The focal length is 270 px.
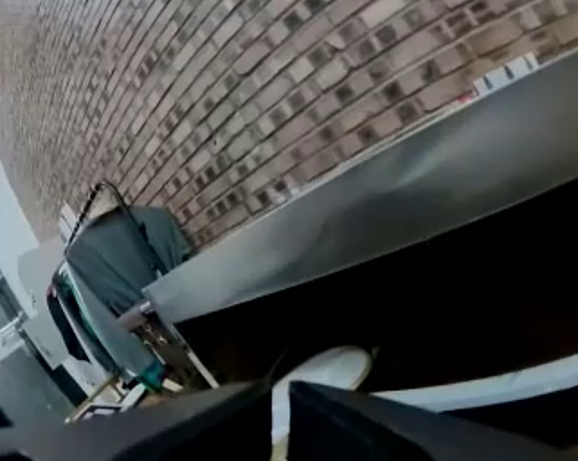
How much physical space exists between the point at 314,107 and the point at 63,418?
142.31 inches

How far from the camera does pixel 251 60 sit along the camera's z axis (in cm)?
70.9

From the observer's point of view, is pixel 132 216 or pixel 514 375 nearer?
pixel 514 375

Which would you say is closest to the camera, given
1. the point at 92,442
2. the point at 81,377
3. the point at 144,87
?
the point at 92,442

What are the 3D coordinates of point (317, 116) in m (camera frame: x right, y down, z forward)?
(0.077, -0.307, 0.701)

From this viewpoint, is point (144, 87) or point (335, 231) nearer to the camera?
point (335, 231)

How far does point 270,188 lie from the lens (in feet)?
2.787

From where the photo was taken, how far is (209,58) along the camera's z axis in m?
0.757

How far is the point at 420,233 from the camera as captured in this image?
20.6cm

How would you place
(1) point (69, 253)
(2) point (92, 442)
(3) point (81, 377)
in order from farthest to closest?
(3) point (81, 377)
(1) point (69, 253)
(2) point (92, 442)

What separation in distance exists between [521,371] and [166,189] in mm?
1190

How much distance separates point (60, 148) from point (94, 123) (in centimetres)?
54.8

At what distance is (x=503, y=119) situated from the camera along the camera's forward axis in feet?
0.492

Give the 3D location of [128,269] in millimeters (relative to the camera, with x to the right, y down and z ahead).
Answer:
(-588, 138, 909)

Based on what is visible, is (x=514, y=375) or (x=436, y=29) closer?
(x=514, y=375)

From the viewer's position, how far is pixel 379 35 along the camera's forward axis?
1.831 ft

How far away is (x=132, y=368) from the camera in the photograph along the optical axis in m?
0.803

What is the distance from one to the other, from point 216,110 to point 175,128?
209 millimetres

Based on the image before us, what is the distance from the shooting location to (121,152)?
1108 mm

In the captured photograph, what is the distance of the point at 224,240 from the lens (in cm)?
30.2

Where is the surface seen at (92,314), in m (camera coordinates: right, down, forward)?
(-0.680, 0.283, 0.797)

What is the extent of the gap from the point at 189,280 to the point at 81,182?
1.554 m

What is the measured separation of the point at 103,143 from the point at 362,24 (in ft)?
4.036
